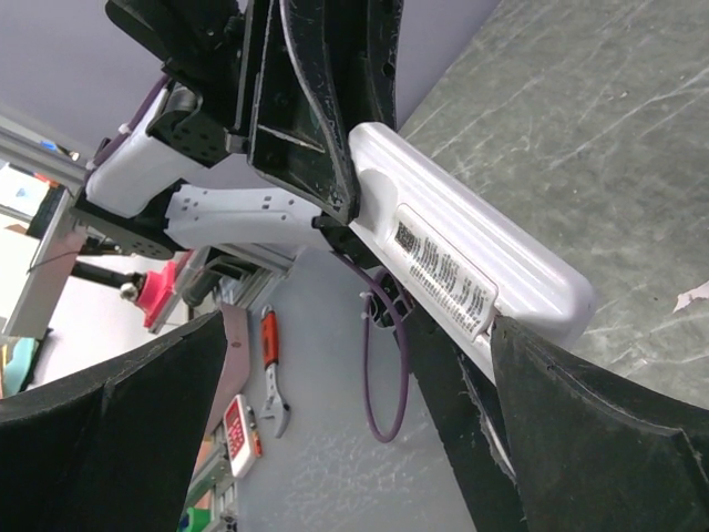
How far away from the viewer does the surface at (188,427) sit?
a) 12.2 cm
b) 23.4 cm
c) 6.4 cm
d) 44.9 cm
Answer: a
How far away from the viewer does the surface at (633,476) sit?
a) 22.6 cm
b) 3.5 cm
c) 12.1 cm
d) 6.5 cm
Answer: d
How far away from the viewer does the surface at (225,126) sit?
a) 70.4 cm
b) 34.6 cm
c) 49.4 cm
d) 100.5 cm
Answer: b
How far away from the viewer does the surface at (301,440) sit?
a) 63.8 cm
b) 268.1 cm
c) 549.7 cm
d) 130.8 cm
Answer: a
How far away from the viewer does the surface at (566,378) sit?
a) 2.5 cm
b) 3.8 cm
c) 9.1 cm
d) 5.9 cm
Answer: c
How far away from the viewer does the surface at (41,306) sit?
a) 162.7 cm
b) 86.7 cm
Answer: b
